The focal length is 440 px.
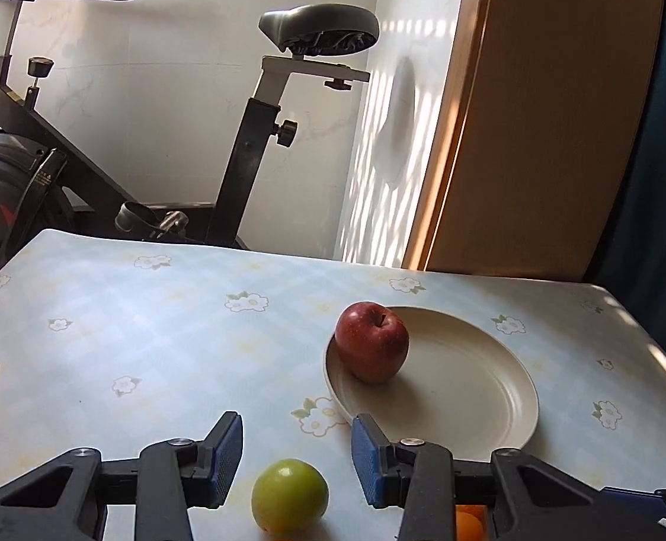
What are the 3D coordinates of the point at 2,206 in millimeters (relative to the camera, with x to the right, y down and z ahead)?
(-705, -161, 754)

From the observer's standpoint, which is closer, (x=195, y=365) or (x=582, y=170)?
(x=195, y=365)

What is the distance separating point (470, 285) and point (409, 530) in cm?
53.8

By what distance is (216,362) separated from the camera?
1.199 feet

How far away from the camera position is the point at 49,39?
84.7 centimetres

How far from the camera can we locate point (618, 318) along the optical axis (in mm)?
572

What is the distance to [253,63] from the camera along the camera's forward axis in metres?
0.989

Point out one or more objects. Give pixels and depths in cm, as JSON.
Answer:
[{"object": "floral tabletop", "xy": [113, 344], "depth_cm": 36.1}, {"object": "black exercise bike", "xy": [71, 153], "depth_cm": 75.9}]

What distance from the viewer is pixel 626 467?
1.053ft

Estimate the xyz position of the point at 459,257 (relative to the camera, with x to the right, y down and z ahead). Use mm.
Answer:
(185, -21, 630)

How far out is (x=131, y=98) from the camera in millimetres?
979

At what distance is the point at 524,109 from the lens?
0.521 meters

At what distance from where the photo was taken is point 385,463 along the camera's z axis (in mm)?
105

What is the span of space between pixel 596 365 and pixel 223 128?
96.4cm

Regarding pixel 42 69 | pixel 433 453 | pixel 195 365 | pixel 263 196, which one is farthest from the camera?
pixel 263 196

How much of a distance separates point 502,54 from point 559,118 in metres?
0.126

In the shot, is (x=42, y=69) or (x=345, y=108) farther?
(x=345, y=108)

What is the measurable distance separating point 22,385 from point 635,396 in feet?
2.069
